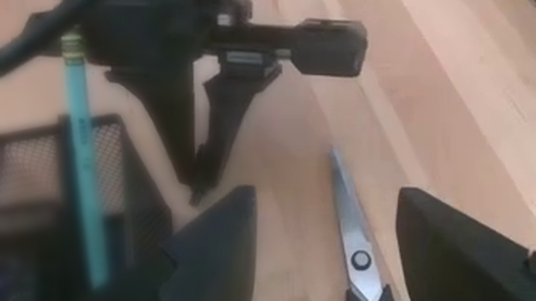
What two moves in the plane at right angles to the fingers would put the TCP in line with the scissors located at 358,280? Right 1.2 in / down 4.3 in.
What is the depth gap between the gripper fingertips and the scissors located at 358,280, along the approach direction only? 5.1 in.
